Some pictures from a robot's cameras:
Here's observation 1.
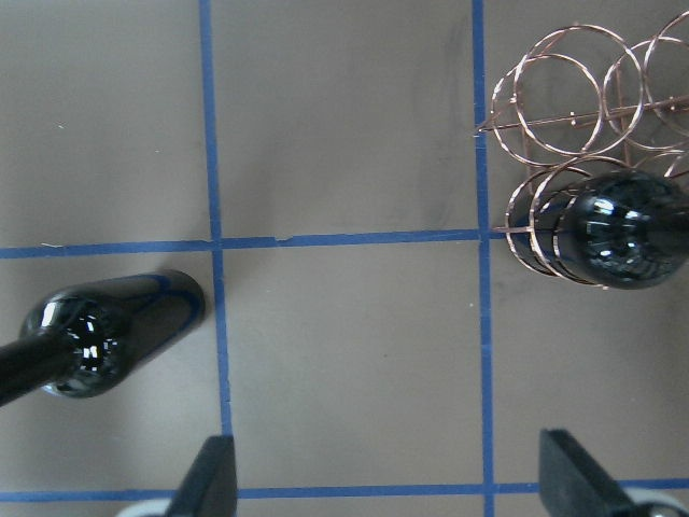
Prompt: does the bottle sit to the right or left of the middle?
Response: left

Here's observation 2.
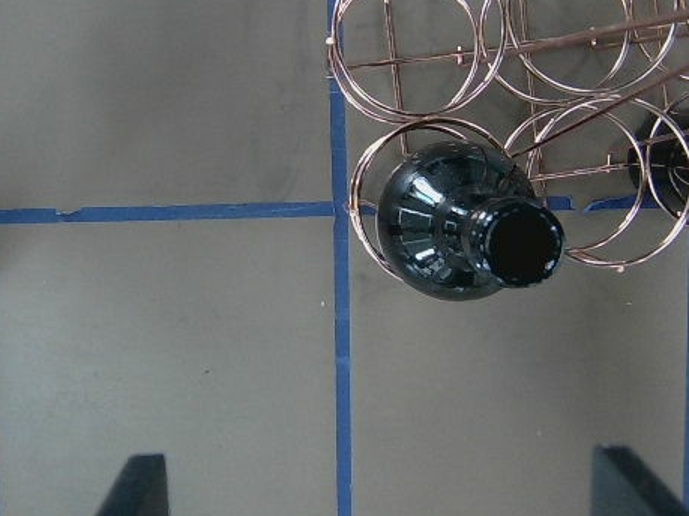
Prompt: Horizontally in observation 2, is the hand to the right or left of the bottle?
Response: left

